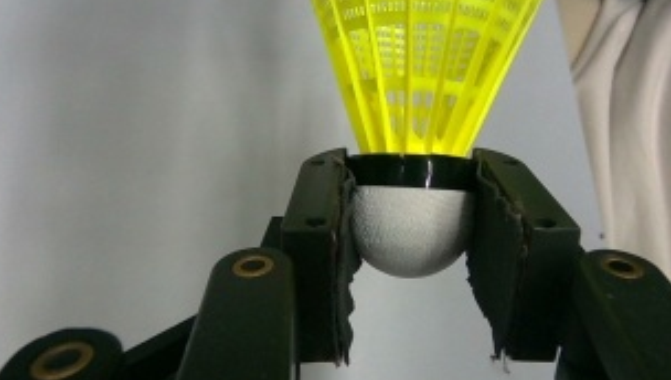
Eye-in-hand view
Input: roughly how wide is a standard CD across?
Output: A standard CD is about 12 cm in diameter.
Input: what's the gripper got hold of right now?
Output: It's holding a shuttlecock by its base.
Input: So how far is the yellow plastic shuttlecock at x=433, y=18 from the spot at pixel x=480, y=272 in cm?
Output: Best guess: 5.0cm.
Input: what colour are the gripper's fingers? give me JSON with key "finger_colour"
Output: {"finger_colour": "black"}
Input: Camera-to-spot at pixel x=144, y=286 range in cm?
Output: 17.9cm.
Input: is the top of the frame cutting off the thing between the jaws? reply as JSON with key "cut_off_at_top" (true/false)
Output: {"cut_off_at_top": true}
